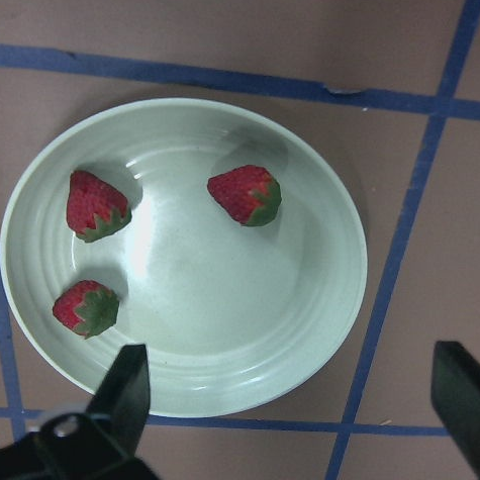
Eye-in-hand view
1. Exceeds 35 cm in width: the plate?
nope
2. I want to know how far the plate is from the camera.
about 28.5 cm
